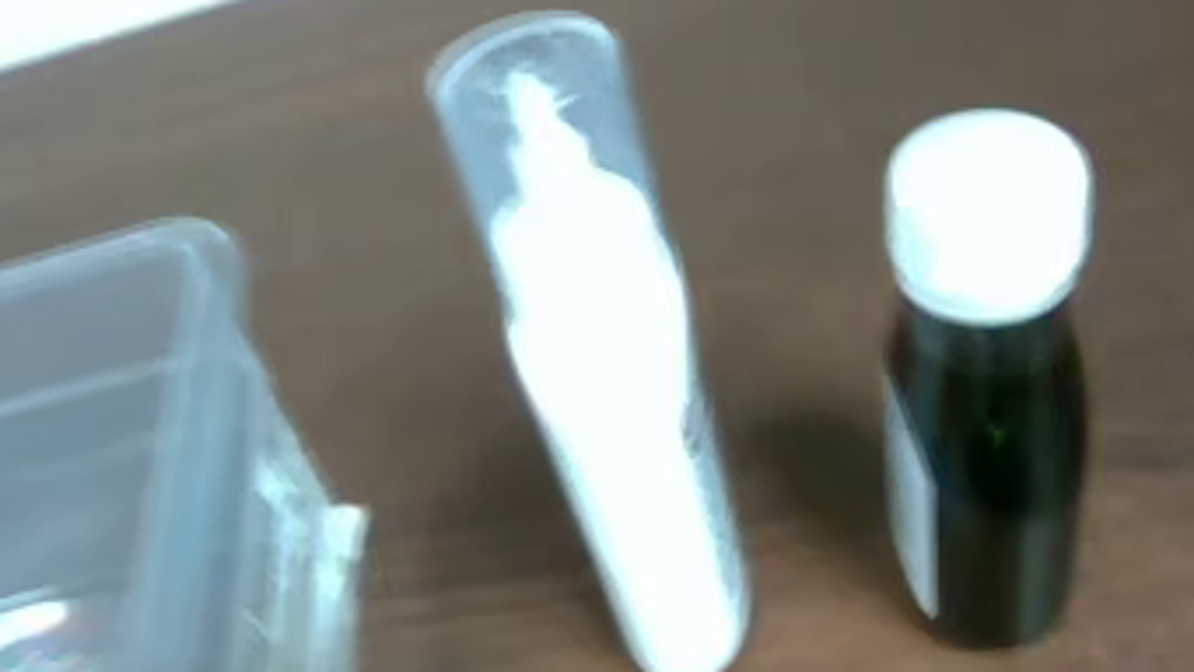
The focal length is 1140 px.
Query: With fingers that open to 0.5 inches, is the white cap near (989, 169) narrow enough for the gripper to close around it? Yes or no?
Result: no
Query: To place the white cap near (989, 169) at the white bottle, which direction across the image would it travel, left or right?
Result: left
Query: To reach the white cap near (989, 169), which vertical direction in the picture must the white bottle travel?
Result: up
